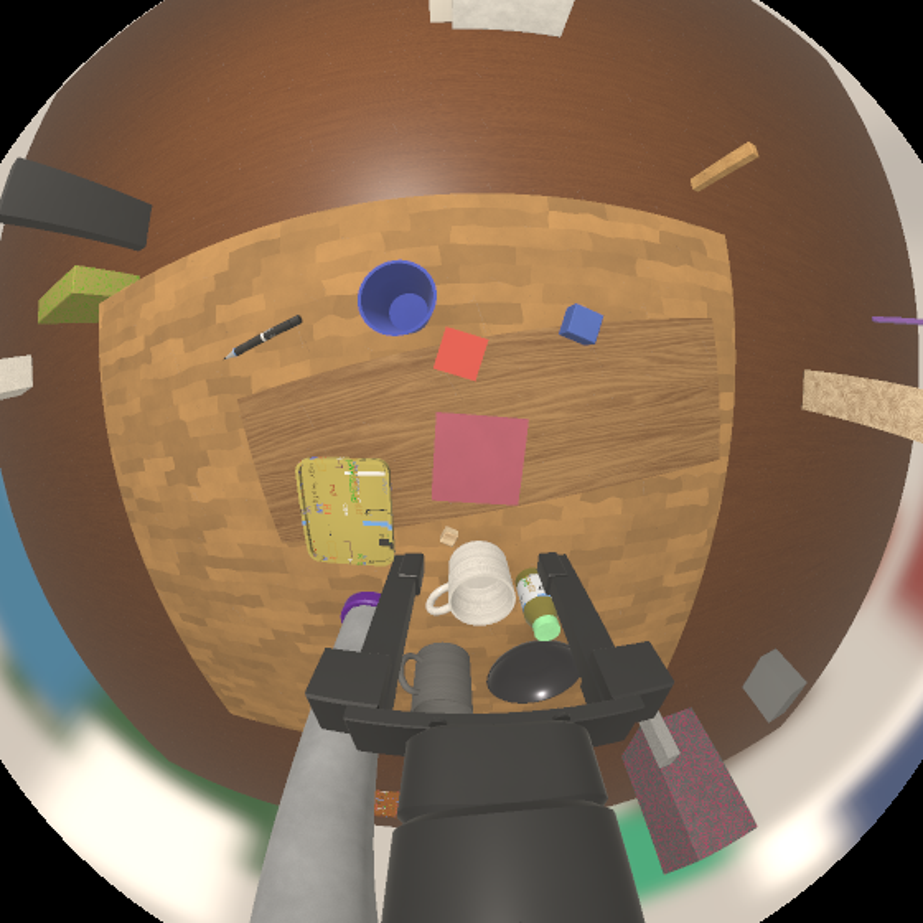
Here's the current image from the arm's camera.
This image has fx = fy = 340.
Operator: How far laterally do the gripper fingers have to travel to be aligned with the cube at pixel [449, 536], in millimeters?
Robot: 27 mm to the left
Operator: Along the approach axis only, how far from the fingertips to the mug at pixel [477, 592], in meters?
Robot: 0.211 m
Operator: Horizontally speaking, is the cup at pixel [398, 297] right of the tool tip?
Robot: no
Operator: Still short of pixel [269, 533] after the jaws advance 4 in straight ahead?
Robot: yes
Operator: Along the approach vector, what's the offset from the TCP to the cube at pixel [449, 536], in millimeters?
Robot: 203 mm
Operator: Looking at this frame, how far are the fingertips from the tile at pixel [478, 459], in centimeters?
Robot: 21.3 cm
